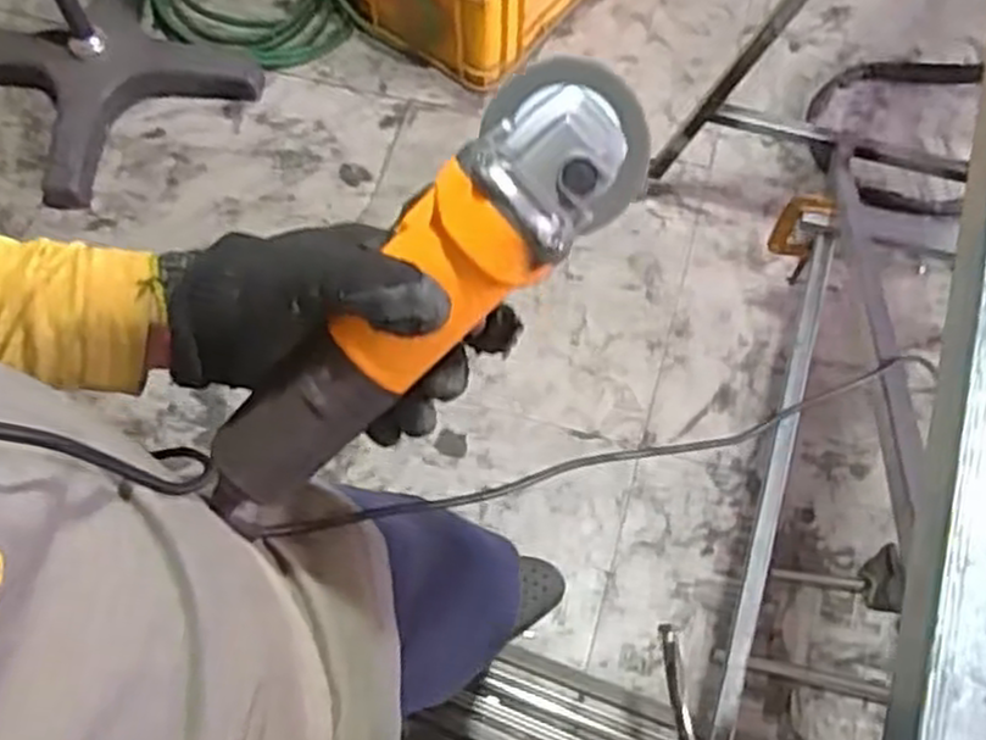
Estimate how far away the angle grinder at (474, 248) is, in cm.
46.6
